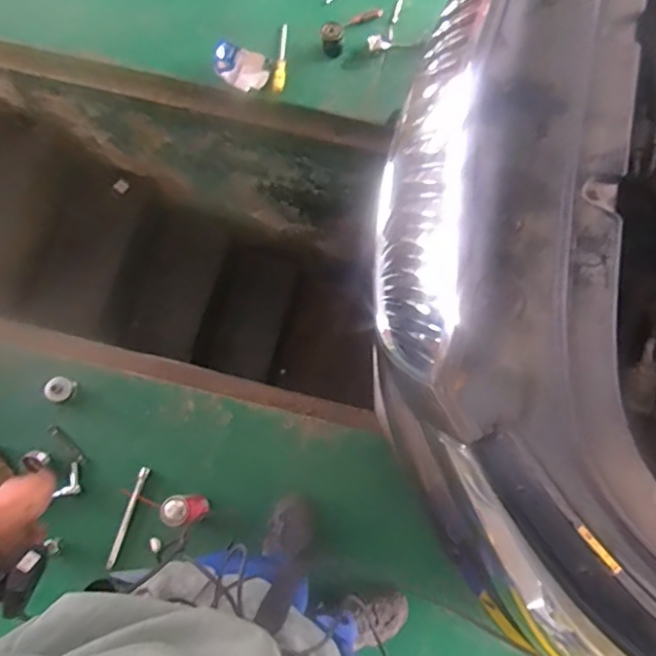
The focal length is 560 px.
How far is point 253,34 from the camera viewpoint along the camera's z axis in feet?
6.188

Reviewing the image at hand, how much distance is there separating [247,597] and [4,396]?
1175 millimetres

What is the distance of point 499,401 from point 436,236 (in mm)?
296

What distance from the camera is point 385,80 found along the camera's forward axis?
1792 millimetres

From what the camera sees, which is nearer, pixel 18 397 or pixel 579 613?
pixel 579 613

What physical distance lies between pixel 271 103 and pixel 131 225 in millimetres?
889

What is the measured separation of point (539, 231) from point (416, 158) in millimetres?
250

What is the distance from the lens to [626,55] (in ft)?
2.709

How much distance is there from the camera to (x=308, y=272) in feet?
8.522

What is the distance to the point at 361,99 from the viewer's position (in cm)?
182.1

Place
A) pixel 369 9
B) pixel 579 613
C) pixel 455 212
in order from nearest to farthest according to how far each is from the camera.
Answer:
pixel 579 613
pixel 455 212
pixel 369 9

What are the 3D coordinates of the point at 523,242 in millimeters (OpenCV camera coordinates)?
(284, -124, 797)

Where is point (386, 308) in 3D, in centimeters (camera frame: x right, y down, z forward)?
(10.6, -3.5, 99.2)

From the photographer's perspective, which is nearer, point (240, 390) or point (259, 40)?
point (240, 390)

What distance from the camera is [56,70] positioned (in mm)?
1920

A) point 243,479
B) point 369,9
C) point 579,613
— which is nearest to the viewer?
point 579,613

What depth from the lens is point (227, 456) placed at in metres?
1.486

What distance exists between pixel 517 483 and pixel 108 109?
1.911 m

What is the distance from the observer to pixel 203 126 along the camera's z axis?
1950 millimetres

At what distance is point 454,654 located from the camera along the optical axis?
4.148 feet

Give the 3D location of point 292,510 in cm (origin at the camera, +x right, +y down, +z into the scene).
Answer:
(-8.5, 45.6, 142.5)

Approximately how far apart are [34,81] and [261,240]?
3.094ft
